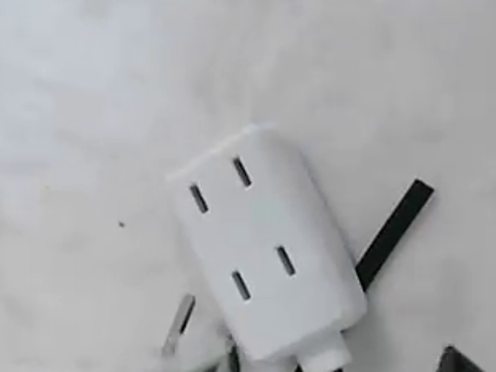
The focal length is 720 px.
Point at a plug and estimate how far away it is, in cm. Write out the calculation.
Location: (274, 259)
Opposite edges: (216, 148), (332, 371)
Size in the image = sqrt((332 - 216)^2 + (371 - 148)^2) = 251 px
Actual size: about 5.7 cm
Distance = focal length * actual size / size in the image = 720 * 5.7 / 251 = 16.4 cm
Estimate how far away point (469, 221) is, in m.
0.157
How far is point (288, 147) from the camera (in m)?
0.163
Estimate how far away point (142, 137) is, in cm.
17.0
